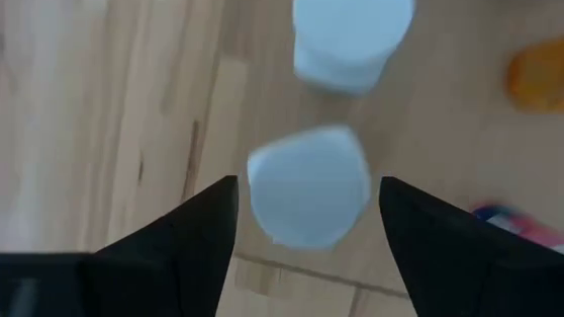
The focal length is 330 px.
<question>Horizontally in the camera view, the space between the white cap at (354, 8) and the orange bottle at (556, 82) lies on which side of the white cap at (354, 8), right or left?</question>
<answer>Right.</answer>
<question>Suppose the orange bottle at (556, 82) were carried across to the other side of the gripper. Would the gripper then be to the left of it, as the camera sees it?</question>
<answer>No.</answer>
